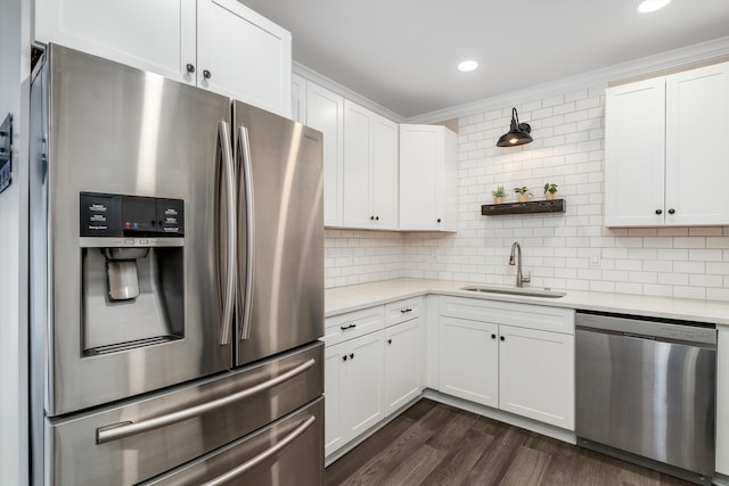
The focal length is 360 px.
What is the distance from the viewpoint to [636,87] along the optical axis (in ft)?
7.83

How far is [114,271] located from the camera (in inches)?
41.2

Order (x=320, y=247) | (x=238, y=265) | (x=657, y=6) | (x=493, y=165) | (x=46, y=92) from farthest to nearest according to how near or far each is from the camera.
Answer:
(x=493, y=165) → (x=657, y=6) → (x=320, y=247) → (x=238, y=265) → (x=46, y=92)

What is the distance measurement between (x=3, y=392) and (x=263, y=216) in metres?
0.94

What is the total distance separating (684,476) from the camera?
201cm

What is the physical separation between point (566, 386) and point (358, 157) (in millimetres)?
2155

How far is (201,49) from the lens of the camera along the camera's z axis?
145cm

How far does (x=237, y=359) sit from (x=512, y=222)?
2.68 metres

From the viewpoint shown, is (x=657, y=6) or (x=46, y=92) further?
(x=657, y=6)

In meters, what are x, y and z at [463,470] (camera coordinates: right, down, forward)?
(0.58, 1.33, 2.09)

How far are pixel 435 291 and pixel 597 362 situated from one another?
1159 mm

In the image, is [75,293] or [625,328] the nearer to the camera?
[75,293]

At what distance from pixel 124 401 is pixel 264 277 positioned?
1.83ft

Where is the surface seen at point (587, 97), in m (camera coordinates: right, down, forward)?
(1.76, -1.15, 2.83)

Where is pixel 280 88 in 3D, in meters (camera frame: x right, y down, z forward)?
(-0.41, -0.77, 1.77)

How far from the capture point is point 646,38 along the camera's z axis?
2312mm

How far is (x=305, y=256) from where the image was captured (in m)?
1.54

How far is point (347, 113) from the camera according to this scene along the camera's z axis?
266 centimetres

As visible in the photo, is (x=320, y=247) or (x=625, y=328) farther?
(x=625, y=328)

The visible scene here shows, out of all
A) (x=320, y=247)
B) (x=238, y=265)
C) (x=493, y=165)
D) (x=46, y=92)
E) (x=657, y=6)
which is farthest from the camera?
(x=493, y=165)

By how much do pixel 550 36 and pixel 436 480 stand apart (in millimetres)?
2778

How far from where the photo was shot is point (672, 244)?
2.51m

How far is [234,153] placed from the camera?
126cm
